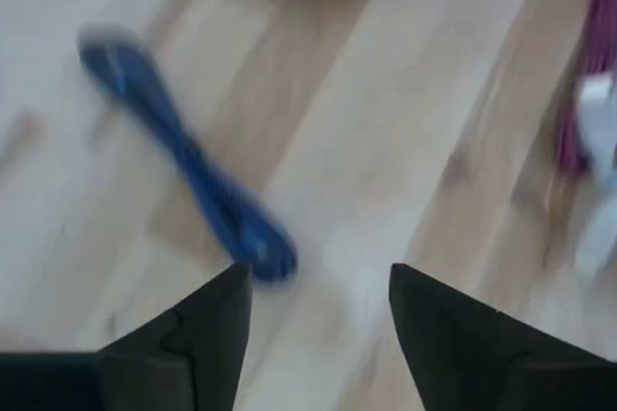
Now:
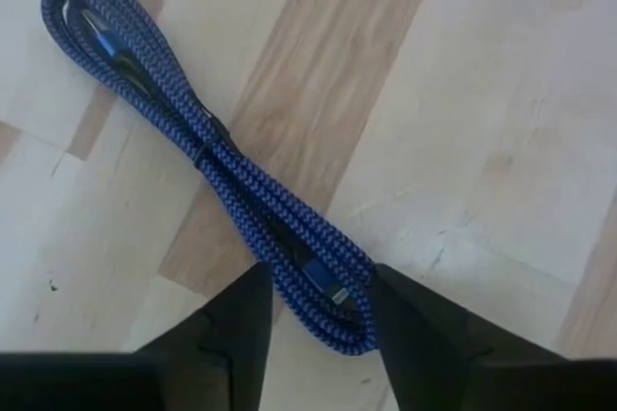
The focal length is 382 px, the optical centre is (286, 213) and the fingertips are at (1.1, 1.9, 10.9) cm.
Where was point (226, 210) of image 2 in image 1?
[195, 193]
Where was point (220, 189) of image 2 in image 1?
[192, 178]
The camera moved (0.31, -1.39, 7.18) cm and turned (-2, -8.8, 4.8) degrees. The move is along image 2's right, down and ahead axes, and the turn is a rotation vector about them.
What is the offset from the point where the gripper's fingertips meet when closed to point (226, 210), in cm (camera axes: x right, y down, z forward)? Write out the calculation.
Match in image 1: (195, 193)
Lens distortion: small
Corrected for the turn = (195, 193) rotated by (2, 8.8, -4.8) degrees = (253, 185)
Disparity in x = 253 - 226 = 27 px
Pixels from centre = 253 - 286 = -33 px
Depth = (focal length * move right - pixels from centre * move ahead) / disparity = (382 * 0.31 - (-33) * 7.18) / 27 = (118.42 - (-236.94)) / 27 = 355.36 / 27 = 13.2 cm
Right of the camera = (x - centre x) * depth / focal length = (226 - 286) * 13.2 / 382 = -2.1 cm
Down from the camera = (y - centre y) * depth / focal length = (210 - 213) * 13.2 / 382 = -0.1 cm
From the fingertips = (right, down, depth) - fingertips = (-2.1, -0.1, 13.2) - (1.1, 1.9, 10.9) = (-3.2, -2.0, 2.3) cm
Between the fingers? no
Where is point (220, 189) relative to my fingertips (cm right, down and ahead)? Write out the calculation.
Match in image 1: (192, 178)
Lens distortion: small
Corrected for the turn = (192, 178) rotated by (2, 8.8, -4.8) degrees = (249, 171)
Disparity in x = 249 - 220 = 29 px
Pixels from centre = 249 - 286 = -37 px
Depth = (focal length * move right - pixels from centre * move ahead) / disparity = (382 * 0.31 - (-37) * 7.18) / 29 = (118.42 - (-265.66)) / 29 = 384.08 / 29 = 13.2 cm
Right of the camera = (x - centre x) * depth / focal length = (220 - 286) * 13.2 / 382 = -2.3 cm
Down from the camera = (y - centre y) * depth / focal length = (189 - 213) * 13.2 / 382 = -0.8 cm
From the fingertips = (right, down, depth) - fingertips = (-2.3, -0.8, 13.2) - (1.1, 1.9, 10.9) = (-3.4, -2.7, 2.3) cm
Between the fingers? no
